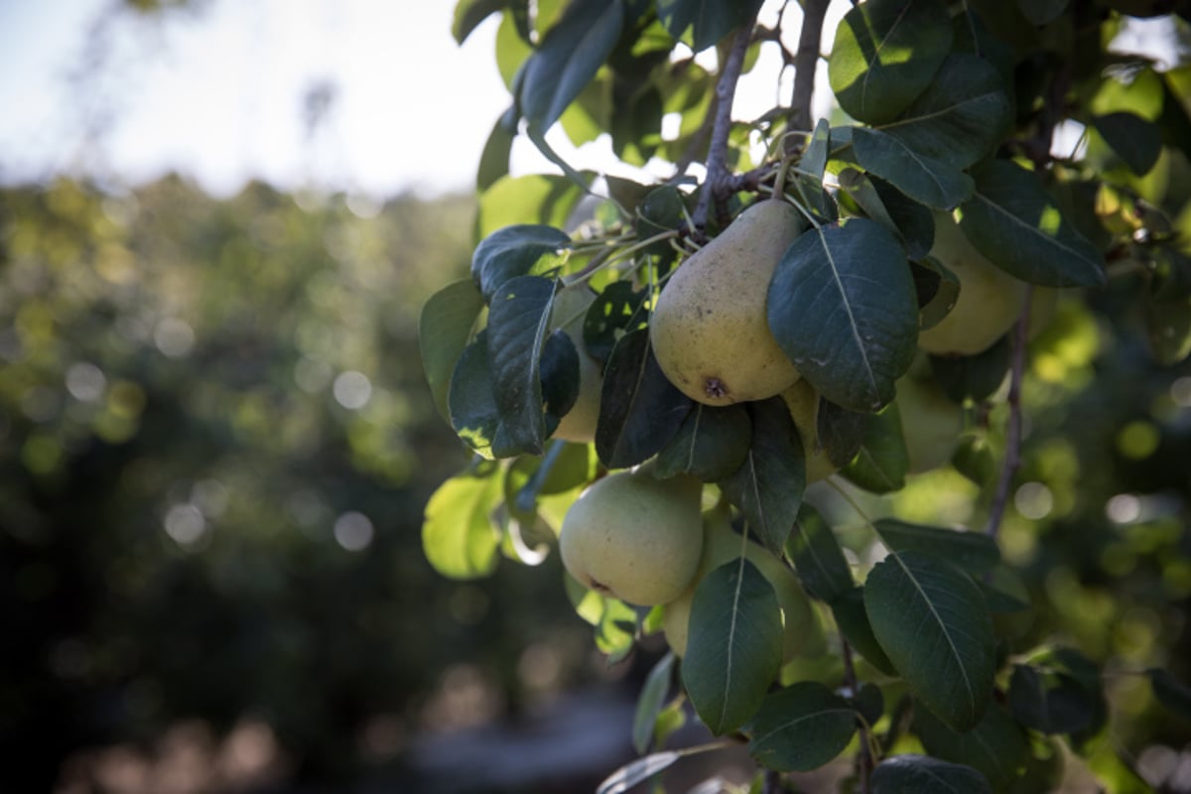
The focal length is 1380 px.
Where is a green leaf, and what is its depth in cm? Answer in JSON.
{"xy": [847, 311], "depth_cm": 53.4}
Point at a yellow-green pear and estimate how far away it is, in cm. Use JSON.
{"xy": [727, 312], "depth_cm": 56.0}
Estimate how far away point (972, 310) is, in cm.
69.3
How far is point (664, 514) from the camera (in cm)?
64.3
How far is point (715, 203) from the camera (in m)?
0.641
